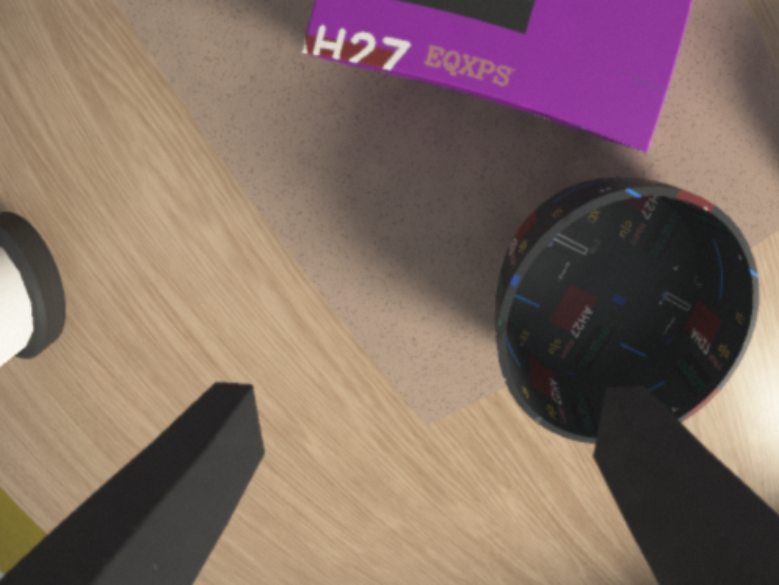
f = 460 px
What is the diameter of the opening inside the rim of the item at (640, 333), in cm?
10
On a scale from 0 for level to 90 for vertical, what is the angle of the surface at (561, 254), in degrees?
0
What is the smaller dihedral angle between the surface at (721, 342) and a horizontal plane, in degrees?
87
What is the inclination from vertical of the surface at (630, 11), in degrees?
90
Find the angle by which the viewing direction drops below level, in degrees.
65
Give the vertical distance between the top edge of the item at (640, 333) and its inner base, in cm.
4
